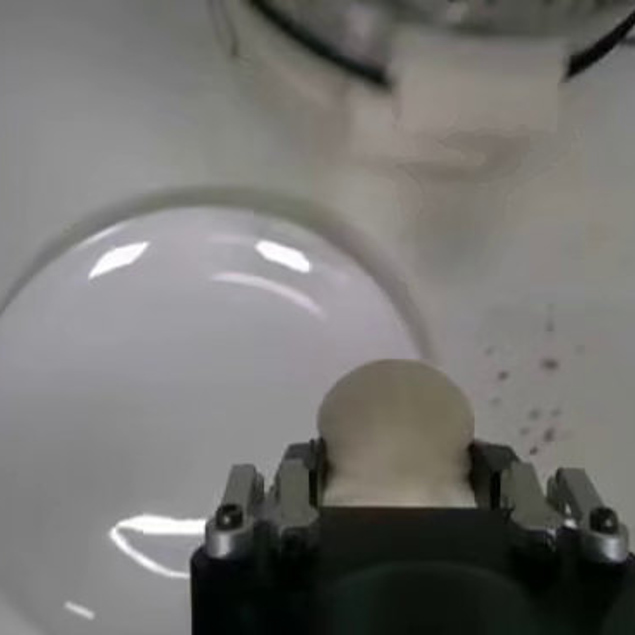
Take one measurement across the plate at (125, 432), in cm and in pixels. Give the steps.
Actual size ≈ 31.1 cm
Edges: (3, 586), (296, 229)
Size in the image = √((296 - 3)² + (586 - 229)²) = 462 px
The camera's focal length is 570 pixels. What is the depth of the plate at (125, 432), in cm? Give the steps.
Distance = focal length × actual size / size in the image = 570 × 31.1 / 462 = 38.4 cm
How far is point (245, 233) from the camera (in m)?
0.41
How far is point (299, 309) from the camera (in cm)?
42.3
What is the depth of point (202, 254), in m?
0.41
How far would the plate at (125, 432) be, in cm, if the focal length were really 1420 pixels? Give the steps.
Distance = focal length × actual size / size in the image = 1420 × 31.1 / 462 = 95.6 cm
